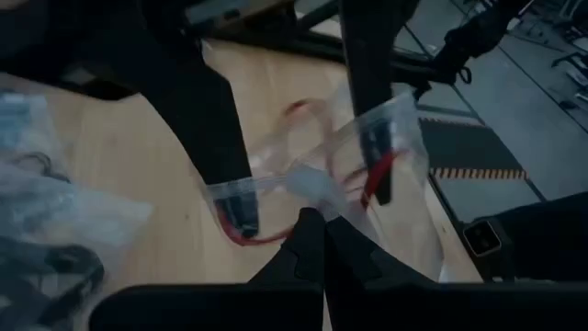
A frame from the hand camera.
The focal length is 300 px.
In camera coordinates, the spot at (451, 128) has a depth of 2122 millimeters.
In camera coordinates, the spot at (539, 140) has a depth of 2570 millimeters.
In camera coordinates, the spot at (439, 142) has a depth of 1953 millimeters.
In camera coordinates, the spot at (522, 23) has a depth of 4545 millimeters.
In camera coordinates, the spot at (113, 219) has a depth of 281 millimeters.
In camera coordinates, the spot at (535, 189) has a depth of 2038 millimeters.
